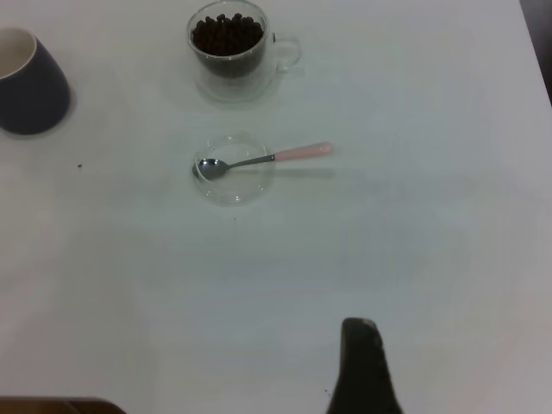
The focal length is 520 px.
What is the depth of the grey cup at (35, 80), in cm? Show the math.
Real size ≈ 10.7 cm
Edge pixels: (35, 37), (35, 134)
Size in the image = 134 − 37 = 97 px
Distance from the camera = focal length × real size / size in the image = 520 × 10.7 / 97 = 57.4 cm
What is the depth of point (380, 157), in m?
0.548
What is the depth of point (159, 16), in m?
0.671
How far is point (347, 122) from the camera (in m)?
0.572
